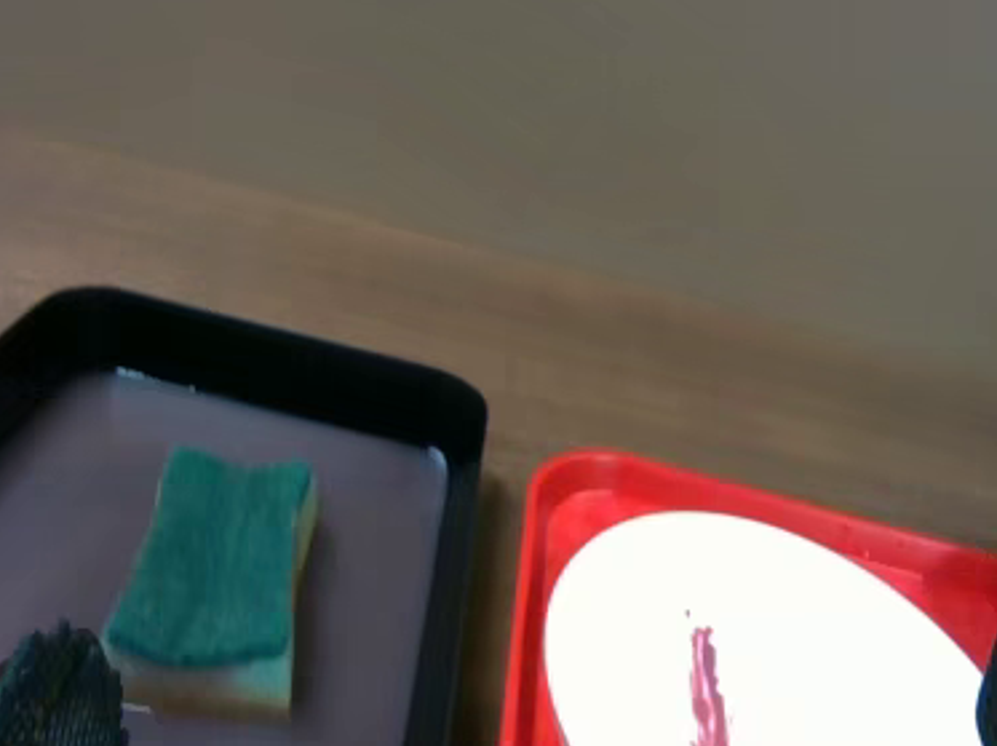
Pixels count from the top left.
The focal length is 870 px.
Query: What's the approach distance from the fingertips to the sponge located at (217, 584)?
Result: 139 mm
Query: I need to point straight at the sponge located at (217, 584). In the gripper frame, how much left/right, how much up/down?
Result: left: 102 mm, down: 105 mm
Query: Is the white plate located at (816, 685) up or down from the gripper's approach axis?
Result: down
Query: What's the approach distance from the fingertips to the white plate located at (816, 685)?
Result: 179 mm
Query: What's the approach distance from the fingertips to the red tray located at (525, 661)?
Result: 154 mm
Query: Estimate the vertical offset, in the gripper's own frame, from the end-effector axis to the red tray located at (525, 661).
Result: down: 150 mm
